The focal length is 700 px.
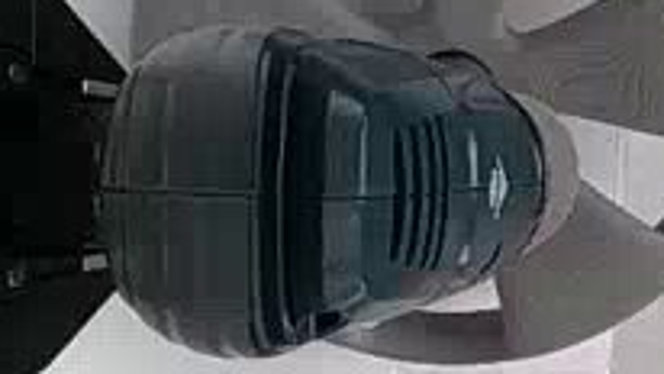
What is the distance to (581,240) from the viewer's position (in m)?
0.312

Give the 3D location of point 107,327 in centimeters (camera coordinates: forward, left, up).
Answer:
(42.6, 12.9, -8.2)

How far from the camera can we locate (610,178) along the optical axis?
15.03 inches

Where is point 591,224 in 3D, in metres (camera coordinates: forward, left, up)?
(0.308, -0.119, -0.017)

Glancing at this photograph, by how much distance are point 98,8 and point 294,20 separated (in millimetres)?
118

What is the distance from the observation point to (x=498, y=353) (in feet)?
1.196

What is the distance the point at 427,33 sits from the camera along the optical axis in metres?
0.305

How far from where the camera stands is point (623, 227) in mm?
308

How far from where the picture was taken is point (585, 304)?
0.332m

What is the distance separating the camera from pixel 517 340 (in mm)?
358

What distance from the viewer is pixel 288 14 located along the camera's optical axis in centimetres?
29.5

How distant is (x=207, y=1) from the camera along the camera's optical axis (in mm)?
294

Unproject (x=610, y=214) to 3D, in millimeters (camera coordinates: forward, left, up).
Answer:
(308, -129, -13)
